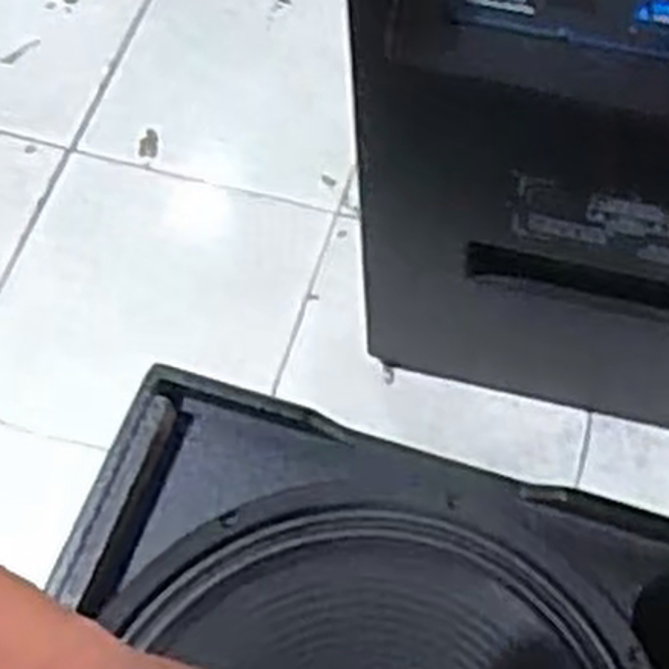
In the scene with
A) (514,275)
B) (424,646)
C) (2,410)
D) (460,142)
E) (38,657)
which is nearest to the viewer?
(38,657)

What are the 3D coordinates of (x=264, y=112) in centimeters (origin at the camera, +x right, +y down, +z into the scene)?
(-10.5, -33.2, 169.7)

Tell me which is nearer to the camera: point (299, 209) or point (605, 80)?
point (605, 80)

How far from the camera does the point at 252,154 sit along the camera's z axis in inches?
65.11

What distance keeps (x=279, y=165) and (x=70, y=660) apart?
4.005 feet

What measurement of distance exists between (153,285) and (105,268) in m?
0.067

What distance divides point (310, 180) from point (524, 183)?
2.128 ft

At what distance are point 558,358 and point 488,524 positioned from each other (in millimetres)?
512

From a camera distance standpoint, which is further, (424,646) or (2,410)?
(2,410)

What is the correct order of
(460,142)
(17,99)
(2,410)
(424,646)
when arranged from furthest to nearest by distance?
(17,99), (2,410), (460,142), (424,646)

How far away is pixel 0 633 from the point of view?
0.466 metres

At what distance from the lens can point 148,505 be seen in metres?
0.907

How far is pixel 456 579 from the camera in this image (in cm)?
88.9

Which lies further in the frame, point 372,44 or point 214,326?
point 214,326

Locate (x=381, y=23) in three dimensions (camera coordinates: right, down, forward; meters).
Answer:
(0.036, -0.241, 0.868)

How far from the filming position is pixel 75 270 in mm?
1559

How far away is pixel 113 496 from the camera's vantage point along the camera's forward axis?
0.904 m

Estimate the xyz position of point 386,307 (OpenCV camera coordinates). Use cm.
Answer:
(6.2, -3.3, 136.7)

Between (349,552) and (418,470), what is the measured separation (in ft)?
0.266

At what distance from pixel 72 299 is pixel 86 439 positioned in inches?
7.28

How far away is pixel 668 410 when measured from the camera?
4.662 ft

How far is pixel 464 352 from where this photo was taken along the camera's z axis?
142.1cm

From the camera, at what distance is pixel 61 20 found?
177.7 centimetres
